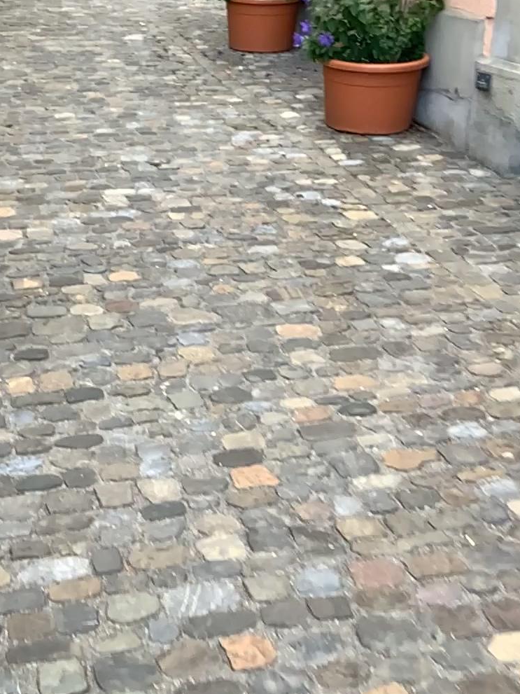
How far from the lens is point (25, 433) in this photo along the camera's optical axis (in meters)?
2.81

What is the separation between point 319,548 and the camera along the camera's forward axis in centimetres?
247

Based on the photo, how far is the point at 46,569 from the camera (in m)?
2.34

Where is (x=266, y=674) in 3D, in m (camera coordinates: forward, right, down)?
(2.11, 0.01, 0.59)

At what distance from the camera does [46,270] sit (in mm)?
3733

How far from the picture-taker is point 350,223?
4324 millimetres

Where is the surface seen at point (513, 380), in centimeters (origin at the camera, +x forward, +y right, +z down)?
(321, 70, 9)

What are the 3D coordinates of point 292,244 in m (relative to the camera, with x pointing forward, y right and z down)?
(4.09, 0.12, -0.37)

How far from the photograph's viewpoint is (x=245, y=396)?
3054 millimetres

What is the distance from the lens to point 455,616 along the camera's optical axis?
2.29 meters

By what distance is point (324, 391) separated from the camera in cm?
310

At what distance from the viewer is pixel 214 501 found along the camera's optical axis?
2.60 meters

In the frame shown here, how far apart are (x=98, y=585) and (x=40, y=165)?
2.81m
